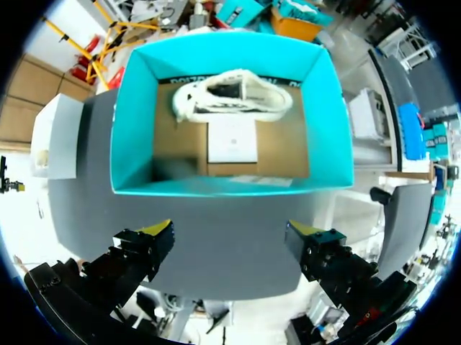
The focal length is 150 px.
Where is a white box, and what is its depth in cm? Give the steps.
Position in the image: (233, 144)
Edge pixels: (207, 141), (256, 141)
Size in pixels = 256 - 207 = 49 px
True size: about 11.1 cm
Depth = focal length * true size / size in pixels = 150 * 11.1 / 49 = 34.0 cm
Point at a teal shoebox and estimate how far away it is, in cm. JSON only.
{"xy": [160, 60], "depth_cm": 24.6}
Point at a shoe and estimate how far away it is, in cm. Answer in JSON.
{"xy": [235, 93], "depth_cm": 27.8}
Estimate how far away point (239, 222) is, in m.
0.354
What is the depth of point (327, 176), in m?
0.280
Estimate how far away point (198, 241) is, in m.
0.354
